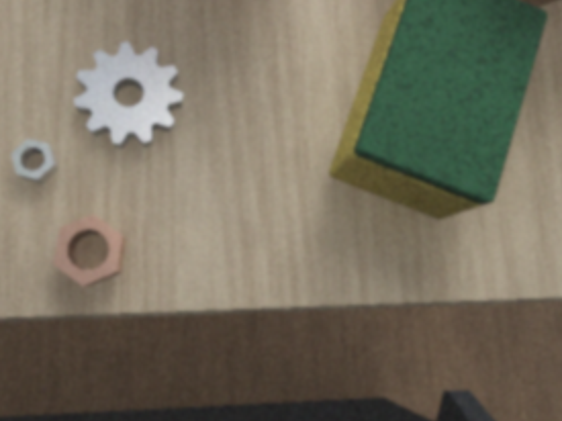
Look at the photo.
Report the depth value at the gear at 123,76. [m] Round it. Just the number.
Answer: 0.21
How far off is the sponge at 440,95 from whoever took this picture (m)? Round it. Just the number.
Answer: 0.20
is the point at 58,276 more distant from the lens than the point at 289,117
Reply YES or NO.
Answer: NO
